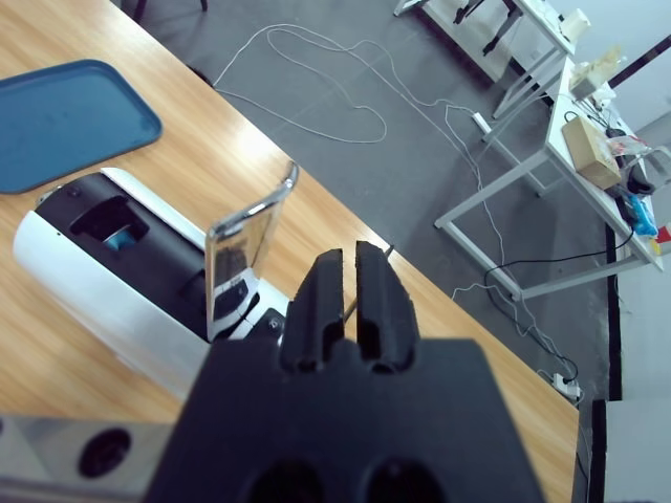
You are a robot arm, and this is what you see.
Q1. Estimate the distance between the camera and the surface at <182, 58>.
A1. 1513 millimetres.

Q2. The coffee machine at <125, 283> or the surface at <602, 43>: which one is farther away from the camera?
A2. The surface at <602, 43>.

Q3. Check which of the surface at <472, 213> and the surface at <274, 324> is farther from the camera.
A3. The surface at <472, 213>.

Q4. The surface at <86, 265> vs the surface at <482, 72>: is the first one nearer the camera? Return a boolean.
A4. True

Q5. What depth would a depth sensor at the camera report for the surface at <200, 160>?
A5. 504 millimetres.

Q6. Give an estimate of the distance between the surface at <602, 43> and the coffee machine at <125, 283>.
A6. 4782 millimetres.

